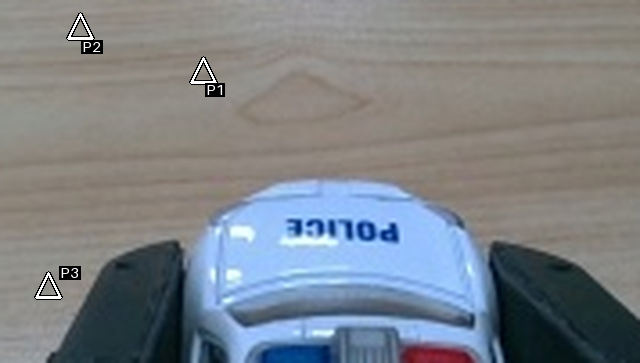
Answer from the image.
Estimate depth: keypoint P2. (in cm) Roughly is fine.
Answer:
It's roughly 14 centimeters from the lens.
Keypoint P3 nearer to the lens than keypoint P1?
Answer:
Yes.
